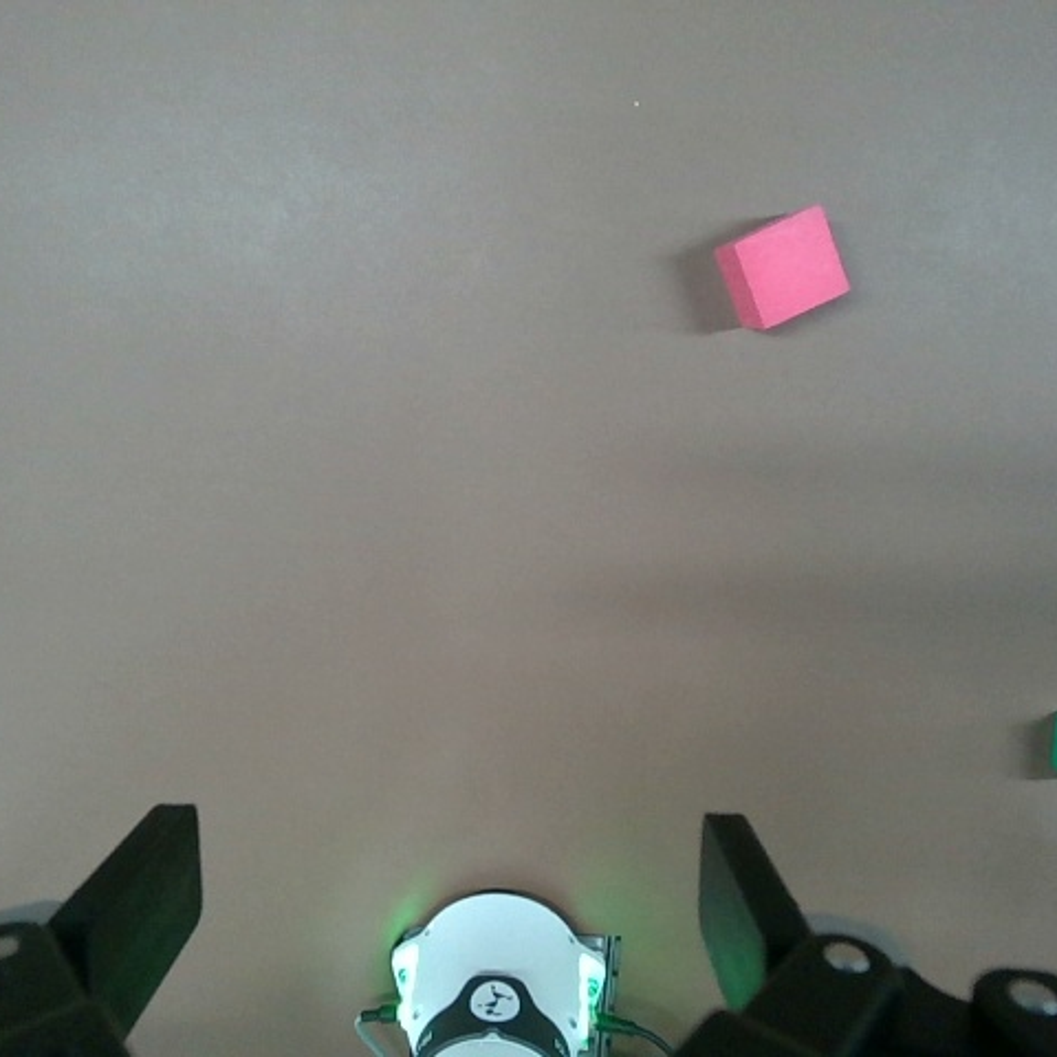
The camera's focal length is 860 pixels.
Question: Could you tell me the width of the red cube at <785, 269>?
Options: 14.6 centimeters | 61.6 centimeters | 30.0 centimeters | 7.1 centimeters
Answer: 7.1 centimeters

